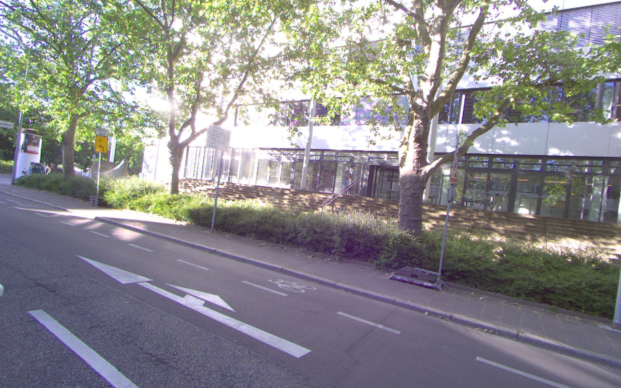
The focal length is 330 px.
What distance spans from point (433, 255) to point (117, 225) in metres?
10.1

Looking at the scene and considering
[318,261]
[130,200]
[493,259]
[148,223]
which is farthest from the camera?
[130,200]

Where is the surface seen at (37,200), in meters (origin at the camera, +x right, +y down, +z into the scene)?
(-12.77, 0.30, 15.25)

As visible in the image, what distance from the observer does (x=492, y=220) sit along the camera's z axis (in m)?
14.2

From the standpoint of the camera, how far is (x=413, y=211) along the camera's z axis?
8.56m

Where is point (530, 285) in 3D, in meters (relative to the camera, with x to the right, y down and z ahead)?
(4.59, 1.84, 6.77)

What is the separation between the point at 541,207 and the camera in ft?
57.0

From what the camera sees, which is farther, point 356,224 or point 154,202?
point 154,202

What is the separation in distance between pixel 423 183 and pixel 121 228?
9.62 metres

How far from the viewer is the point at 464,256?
7683 mm

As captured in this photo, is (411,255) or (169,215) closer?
(411,255)

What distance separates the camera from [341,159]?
24.7m

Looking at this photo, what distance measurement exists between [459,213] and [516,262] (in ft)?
25.1

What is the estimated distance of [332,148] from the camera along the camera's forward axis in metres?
24.0

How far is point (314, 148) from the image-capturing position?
24.8 m

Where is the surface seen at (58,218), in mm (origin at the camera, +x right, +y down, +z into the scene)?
(-8346, 796, 10772)

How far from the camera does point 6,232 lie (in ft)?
24.1

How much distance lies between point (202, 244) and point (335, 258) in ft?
12.5

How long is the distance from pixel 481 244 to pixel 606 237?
23.7 feet

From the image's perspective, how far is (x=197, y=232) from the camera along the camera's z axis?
1116 centimetres

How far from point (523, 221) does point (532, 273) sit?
26.1 ft

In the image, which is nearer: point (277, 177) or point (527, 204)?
point (527, 204)

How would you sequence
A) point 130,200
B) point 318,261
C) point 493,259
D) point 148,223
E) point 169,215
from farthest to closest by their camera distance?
point 130,200
point 169,215
point 148,223
point 318,261
point 493,259
